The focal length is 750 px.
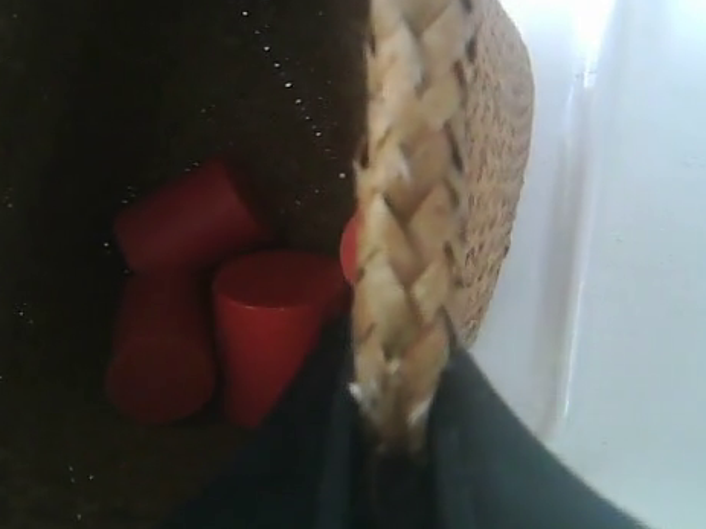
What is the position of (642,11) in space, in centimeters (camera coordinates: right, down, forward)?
(14.9, -13.0, 37.5)

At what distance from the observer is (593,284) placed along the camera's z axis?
349 mm

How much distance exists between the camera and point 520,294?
13.87 inches

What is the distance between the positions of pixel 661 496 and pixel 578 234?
0.118 m

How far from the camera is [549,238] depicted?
356 mm

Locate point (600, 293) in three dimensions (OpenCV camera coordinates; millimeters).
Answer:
(114, 13, 347)

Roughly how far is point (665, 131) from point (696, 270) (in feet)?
0.228

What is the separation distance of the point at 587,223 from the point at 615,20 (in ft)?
0.364

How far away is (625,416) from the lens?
334 mm

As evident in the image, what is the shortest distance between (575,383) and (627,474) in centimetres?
4.2

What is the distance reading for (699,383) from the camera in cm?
33.2

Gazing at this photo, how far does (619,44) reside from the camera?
37.3 cm

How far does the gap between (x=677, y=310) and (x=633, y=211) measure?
0.050 m

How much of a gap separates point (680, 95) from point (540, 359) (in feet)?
0.486

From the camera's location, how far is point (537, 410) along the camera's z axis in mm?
339

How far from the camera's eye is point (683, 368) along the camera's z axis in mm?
334

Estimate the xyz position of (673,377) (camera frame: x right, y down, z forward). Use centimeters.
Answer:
(14.1, 4.9, 33.4)

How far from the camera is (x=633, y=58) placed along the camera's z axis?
0.370m
